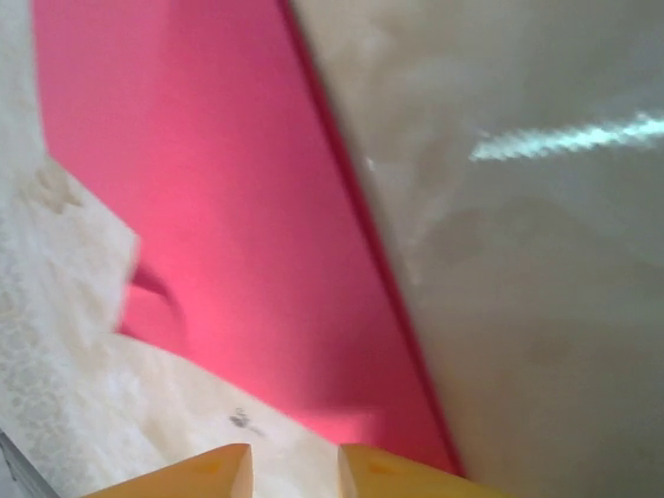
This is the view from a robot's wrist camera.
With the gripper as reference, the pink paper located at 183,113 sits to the left.
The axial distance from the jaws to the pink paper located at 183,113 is 2.0in.
